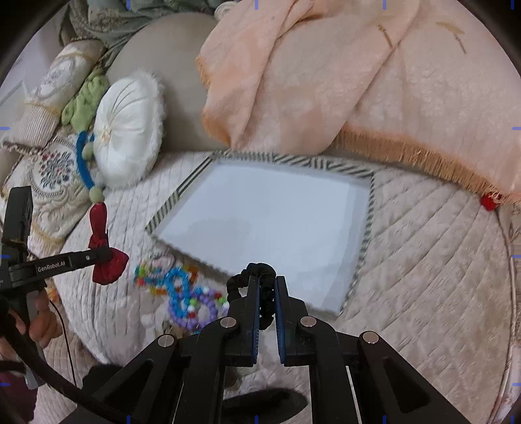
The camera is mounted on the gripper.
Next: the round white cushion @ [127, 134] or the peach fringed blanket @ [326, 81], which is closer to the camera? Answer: peach fringed blanket
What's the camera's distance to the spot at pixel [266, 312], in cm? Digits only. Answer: 11.9
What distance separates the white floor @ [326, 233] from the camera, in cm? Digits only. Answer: 26.5
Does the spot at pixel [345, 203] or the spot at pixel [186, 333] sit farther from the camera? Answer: spot at pixel [345, 203]
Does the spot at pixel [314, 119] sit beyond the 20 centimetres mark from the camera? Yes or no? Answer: Yes.
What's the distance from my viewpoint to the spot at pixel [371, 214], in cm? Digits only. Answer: 22.5
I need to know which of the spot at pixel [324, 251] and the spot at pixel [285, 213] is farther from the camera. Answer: spot at pixel [285, 213]
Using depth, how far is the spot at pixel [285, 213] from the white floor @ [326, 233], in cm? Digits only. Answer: 7.2
